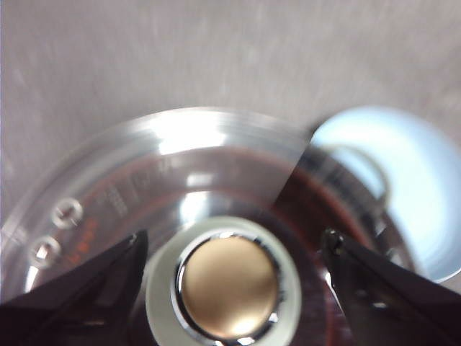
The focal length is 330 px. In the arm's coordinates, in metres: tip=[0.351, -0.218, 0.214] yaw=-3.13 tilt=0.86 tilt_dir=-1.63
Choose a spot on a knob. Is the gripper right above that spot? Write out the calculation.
Knob: at (227, 285)
Spot straight below the gripper: (234, 244)
Offset right in the picture ≈ -0.003 m
Offset up in the picture ≈ -0.017 m
Picture right, in the arm's axes = (cos(yaw), sin(yaw)) = (cos(-3.13), sin(-3.13)) = (-1.000, -0.012)
Picture up, in the arm's axes = (-sin(yaw), cos(yaw)) = (0.012, -1.000)
Move = offset right × picture right + offset up × picture up = -0.003 × (-1.000, -0.012) + (-0.017) × (0.012, -1.000) = (0.003, 0.017) m
New position = tip + move = (0.351, -0.218) + (0.003, 0.017) = (0.354, -0.201) m
Length of the move = √(0.003² + 0.017²) = 0.017 m
Lined up (within 0.02 m)? 0.017 < 0.02, so yes
